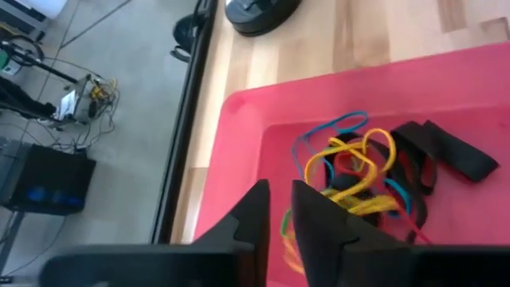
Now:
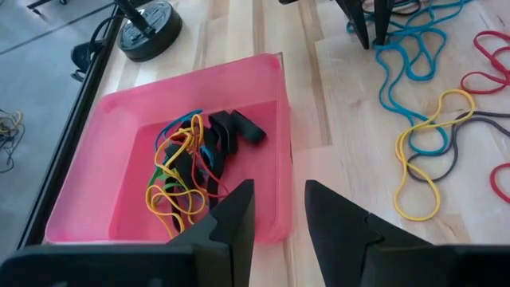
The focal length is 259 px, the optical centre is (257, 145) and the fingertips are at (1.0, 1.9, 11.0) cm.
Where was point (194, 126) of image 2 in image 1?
[366, 144]
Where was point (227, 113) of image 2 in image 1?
[418, 125]
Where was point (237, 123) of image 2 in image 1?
[441, 146]
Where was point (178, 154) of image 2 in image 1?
[359, 188]
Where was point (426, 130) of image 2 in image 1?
out of view
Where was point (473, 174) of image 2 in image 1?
out of view
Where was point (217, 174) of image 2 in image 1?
[417, 222]
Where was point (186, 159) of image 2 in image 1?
[367, 196]
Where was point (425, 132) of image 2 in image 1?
out of view
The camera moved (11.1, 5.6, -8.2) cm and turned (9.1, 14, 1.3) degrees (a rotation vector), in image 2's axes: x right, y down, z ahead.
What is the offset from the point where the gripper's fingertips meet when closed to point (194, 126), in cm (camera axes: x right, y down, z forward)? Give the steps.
Same point in image 1: (366, 144)
Lens distortion: small
Without the rotation = (366, 144) rotated by (-9.1, -14, -1.3) degrees = (298, 183)
Parallax in x = 298 - 194 = 104 px
Pixels from centre = 298 - 257 = 41 px
Depth = (focal length × move right - pixels from centre × move ahead) / parallax = (259 × 11.1 - 41 × (-8.2)) / 104 = (2874.9 - (-336.2)) / 104 = 3211.1 / 104 = 30.9 cm
Right of the camera = (x - centre x) × depth / focal length = (194 - 257) × 30.9 / 259 = -7.5 cm
Down from the camera = (y - centre y) × depth / focal length = (126 - 145) × 30.9 / 259 = -2.3 cm
From the fingertips = (right, down, depth) - fingertips = (-7.5, -2.3, 30.9) - (1.0, 1.9, 11.0) = (-8.5, -4.2, 19.9) cm
Between the fingers? no
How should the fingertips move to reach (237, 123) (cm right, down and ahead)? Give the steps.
Same point in image 1: (441, 146)
Lens distortion: small
Without the rotation = (441, 146) rotated by (-9.1, -14, -1.3) degrees = (360, 182)
Parallax in x = 360 - 237 = 123 px
Pixels from centre = 360 - 257 = 103 px
Depth = (focal length × move right - pixels from centre × move ahead) / parallax = (259 × 11.1 - 103 × (-8.2)) / 123 = (2874.9 - (-844.6)) / 123 = 3719.5 / 123 = 30.2 cm
Right of the camera = (x - centre x) × depth / focal length = (237 - 257) × 30.2 / 259 = -2.3 cm
Down from the camera = (y - centre y) × depth / focal length = (123 - 145) × 30.2 / 259 = -2.6 cm
From the fingertips = (right, down, depth) - fingertips = (-2.3, -2.6, 30.2) - (1.0, 1.9, 11.0) = (-3.3, -4.5, 19.2) cm
Between the fingers? no
